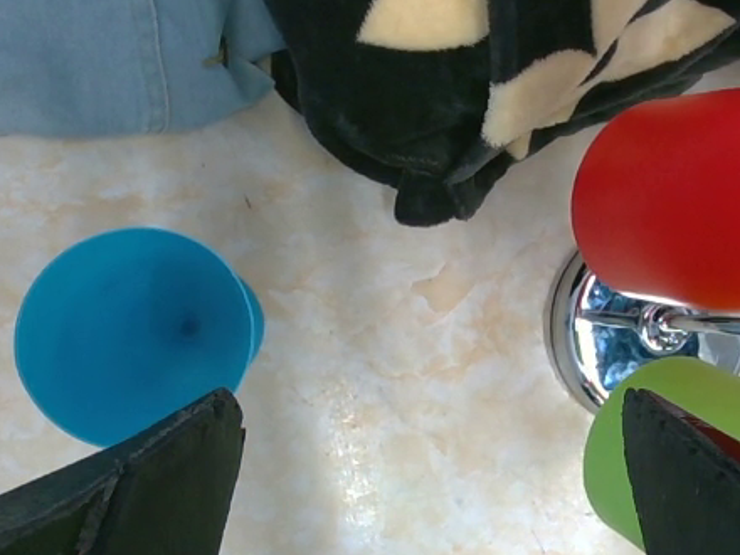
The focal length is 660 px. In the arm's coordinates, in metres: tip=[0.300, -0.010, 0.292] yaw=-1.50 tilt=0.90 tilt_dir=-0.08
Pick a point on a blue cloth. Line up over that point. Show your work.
Blue cloth: pixel (29, 27)
Where the gripper would land: (360, 361)
Error right in the picture: about -0.179 m
Error up in the picture: about 0.181 m
Picture right, in the arm's axes = (cos(yaw), sin(yaw)) = (cos(-1.50), sin(-1.50)) = (0.071, -0.997)
Picture up, in the arm's axes = (-sin(yaw), cos(yaw)) = (0.997, 0.071)
Move = error right * picture right + error up * picture up = -0.179 * (0.071, -0.997) + 0.181 * (0.997, 0.071) = (0.168, 0.191) m
Target = tip + move = (0.300, -0.010) + (0.168, 0.191) = (0.468, 0.181) m
Distance to move = sqrt(0.168^2 + 0.191^2) = 0.254 m
Already lined up (within 0.02 m)? 0.254 >= 0.02, so no
